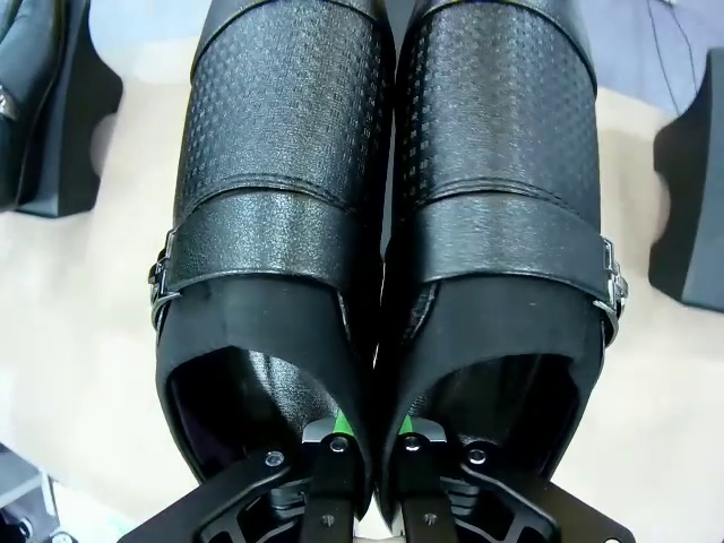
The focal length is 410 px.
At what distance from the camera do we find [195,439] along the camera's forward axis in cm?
11.3

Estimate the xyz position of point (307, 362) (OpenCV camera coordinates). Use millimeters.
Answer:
(-12, 19, 89)

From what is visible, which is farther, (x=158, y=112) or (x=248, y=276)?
(x=158, y=112)

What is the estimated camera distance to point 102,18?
1.24 meters

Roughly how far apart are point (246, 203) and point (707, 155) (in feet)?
1.22

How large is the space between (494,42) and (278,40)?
0.06 metres

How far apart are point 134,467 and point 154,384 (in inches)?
4.87

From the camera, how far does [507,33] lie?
0.10 m

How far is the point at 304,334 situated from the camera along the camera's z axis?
8.9 cm

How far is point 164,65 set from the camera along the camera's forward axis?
39.4cm

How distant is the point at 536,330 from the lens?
83 mm

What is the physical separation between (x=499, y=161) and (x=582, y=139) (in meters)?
0.03

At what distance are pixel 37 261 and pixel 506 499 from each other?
22.68 inches

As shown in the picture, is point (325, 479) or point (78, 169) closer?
point (325, 479)

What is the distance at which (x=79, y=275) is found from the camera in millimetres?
409

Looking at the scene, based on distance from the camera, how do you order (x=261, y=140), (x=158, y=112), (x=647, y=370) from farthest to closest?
(x=158, y=112) → (x=647, y=370) → (x=261, y=140)

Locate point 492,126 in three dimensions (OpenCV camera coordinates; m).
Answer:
(0.033, -0.039, 0.096)

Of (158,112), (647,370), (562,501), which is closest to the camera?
(562,501)

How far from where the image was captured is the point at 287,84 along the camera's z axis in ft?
0.33

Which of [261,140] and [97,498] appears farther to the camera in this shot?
[97,498]

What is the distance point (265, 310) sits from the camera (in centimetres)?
8.8

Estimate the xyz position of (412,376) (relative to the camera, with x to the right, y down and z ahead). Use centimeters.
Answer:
(1.1, 2.2, 9.2)

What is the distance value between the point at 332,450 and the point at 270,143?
0.259 feet
